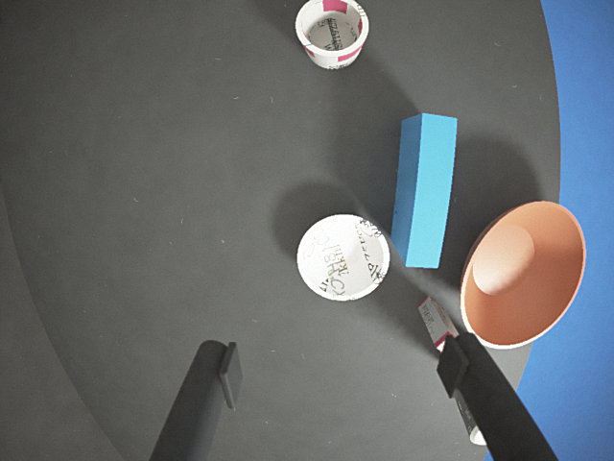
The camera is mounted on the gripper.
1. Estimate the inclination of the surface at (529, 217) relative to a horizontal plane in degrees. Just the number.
54
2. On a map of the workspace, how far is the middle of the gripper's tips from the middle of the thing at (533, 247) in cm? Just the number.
20
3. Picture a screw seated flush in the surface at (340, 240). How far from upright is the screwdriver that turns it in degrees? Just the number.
0
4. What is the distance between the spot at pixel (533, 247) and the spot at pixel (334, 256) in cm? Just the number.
24
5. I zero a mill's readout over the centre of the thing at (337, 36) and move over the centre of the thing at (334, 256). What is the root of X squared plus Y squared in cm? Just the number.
20
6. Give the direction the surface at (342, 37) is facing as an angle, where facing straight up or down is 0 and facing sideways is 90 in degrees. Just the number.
0
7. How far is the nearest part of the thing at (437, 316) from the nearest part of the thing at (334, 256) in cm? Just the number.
7
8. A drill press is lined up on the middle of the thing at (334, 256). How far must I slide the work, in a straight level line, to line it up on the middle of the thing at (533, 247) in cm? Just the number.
19
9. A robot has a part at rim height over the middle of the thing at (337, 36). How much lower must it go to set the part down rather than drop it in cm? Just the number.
5
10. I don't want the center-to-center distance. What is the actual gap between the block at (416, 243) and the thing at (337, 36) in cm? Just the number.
7
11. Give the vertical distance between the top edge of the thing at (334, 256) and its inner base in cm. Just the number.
3
